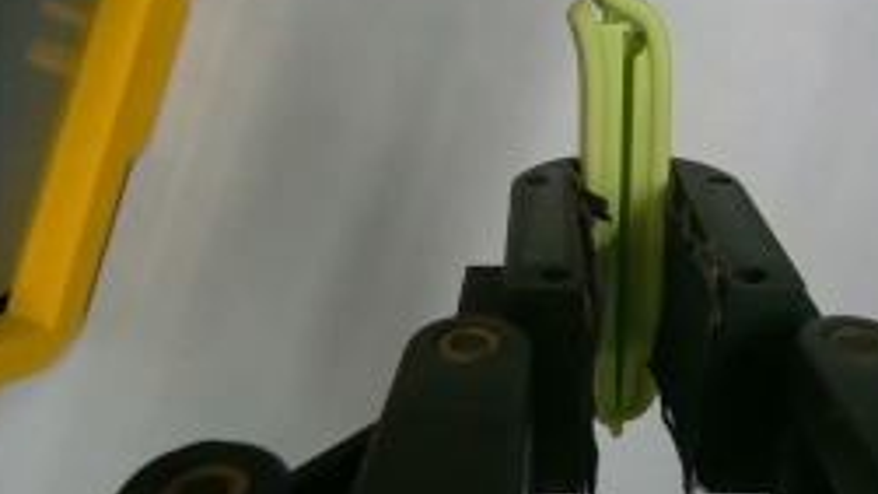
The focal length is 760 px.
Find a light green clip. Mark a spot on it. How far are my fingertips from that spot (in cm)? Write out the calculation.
Where the fingertips would meet: at (618, 243), depth ≈ 11.2 cm
Light green clip: at (624, 50), depth ≈ 9.6 cm
Forward = object depth - fingertip depth = 9.6 - 11.2 = -1.6 cm
Right of the fingertips ≈ -0.1 cm
Down from the fingertips ≈ -2.5 cm
Distance = √(forward² + right² + down²) = √((-1.6)² + (-0.1)² + (-2.5)²) = 3.0 cm
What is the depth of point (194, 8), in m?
0.25
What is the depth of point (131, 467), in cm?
26.0
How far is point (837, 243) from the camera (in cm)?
24.8
